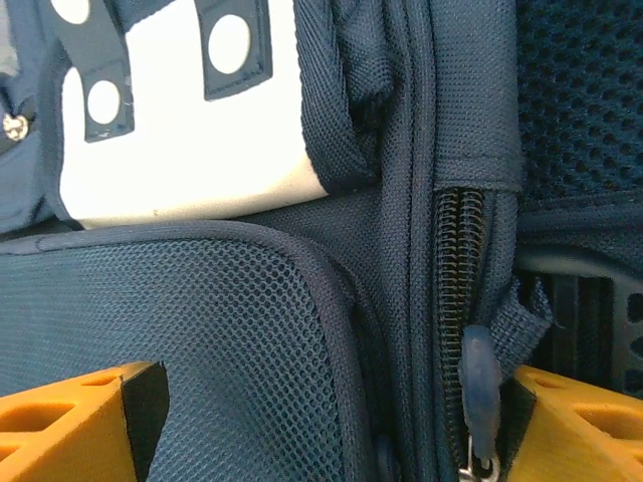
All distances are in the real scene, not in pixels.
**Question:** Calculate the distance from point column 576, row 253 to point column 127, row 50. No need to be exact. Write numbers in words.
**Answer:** Fourteen centimetres

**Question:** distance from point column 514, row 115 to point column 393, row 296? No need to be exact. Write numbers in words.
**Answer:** Four centimetres

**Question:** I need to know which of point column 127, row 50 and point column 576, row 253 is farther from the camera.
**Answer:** Point column 127, row 50

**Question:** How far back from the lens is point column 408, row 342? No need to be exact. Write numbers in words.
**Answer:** Eight centimetres

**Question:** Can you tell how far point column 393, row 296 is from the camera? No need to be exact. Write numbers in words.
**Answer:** Eight centimetres

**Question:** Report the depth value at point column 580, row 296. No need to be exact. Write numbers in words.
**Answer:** Eight centimetres

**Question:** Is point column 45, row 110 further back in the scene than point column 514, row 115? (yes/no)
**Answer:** Yes

